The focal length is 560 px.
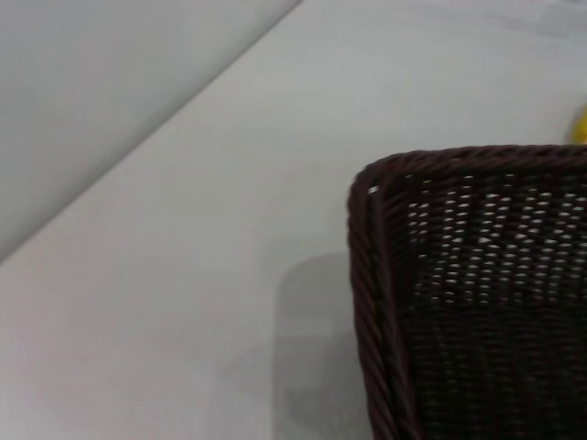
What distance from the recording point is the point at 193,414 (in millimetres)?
312

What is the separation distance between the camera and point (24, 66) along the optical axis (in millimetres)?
347

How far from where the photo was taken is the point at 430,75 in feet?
1.733

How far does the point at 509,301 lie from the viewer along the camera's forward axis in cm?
35.0

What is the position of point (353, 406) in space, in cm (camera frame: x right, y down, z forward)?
(3.7, 10.4, 31.5)

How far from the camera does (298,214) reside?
1.359ft

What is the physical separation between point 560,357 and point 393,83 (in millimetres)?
290

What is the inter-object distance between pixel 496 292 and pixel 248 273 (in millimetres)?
159

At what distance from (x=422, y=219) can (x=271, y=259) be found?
0.112m

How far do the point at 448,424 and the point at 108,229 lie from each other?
0.859 ft

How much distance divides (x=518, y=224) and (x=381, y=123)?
0.606 feet

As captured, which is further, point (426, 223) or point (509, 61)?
point (509, 61)

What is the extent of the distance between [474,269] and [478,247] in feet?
0.054

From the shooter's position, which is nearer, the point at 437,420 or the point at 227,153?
the point at 437,420

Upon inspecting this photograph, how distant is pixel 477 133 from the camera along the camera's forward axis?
0.471 metres

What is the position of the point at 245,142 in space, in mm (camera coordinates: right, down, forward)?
(-35, -67, 467)

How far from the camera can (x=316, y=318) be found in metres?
0.354

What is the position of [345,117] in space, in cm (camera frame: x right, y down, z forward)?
(5.1, -9.2, 48.9)

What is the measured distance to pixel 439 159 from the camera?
30.9cm

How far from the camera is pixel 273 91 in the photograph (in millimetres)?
513

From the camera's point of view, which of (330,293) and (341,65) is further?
(341,65)
